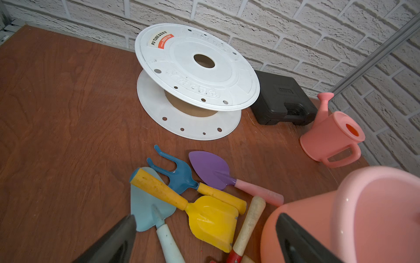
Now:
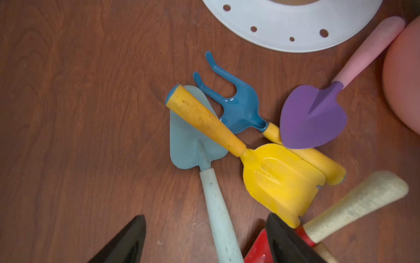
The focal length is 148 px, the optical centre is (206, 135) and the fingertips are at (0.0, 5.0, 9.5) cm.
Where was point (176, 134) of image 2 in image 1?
[136, 203]
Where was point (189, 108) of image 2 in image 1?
[147, 181]
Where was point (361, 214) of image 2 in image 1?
[254, 223]
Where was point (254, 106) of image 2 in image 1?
[189, 174]
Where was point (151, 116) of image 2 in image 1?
[112, 194]
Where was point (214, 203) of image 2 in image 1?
[170, 250]
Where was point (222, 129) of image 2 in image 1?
[170, 192]
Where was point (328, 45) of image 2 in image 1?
[223, 135]
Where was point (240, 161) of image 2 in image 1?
[185, 213]
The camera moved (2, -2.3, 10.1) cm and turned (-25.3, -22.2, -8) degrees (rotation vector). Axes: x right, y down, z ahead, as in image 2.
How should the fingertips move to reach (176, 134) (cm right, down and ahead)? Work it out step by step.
In image 1: (136, 203)
Lens distortion: small
With the camera's turn undone = (136, 203) rotated by (25.3, 22.2, 8) degrees = (198, 125)
Shift in x = 198 - 176 = 22 px
Pixels from centre = 198 - 206 = -8 px
Depth = (focal length * move right - pixels from centre * move ahead) / shift = (148 * 2 - (-8) * 10.1) / 22 = (296 - (-80.8)) / 22 = 376.8 / 22 = 17.1 cm
Right of the camera = (x - centre x) * depth / focal length = (176 - 206) * 17.1 / 148 = -3.5 cm
Down from the camera = (y - centre y) * depth / focal length = (134 - 135) * 17.1 / 148 = -0.1 cm
Offset = (right, down, depth) - fingertips = (-3.5, -0.1, 17.1) - (0.0, 5.0, 9.5) = (-3.5, -5.1, 7.6) cm
Between the fingers? no
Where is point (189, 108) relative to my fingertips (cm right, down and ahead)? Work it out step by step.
In image 1: (147, 181)
Lens distortion: small
With the camera's turn undone = (147, 181) rotated by (25.3, 22.2, 8) degrees = (208, 109)
Shift in x = 208 - 189 = 19 px
Pixels from centre = 208 - 206 = 2 px
Depth = (focal length * move right - pixels from centre * move ahead) / shift = (148 * 2 - 2 * 10.1) / 19 = (296 - 20.2) / 19 = 275.8 / 19 = 14.5 cm
Right of the camera = (x - centre x) * depth / focal length = (189 - 206) * 14.5 / 148 = -1.7 cm
Down from the camera = (y - centre y) * depth / focal length = (108 - 135) * 14.5 / 148 = -2.6 cm
Offset = (right, down, depth) - fingertips = (-1.7, -2.6, 14.5) - (0.0, 5.0, 9.5) = (-1.7, -7.6, 5.0) cm
Between the fingers? no
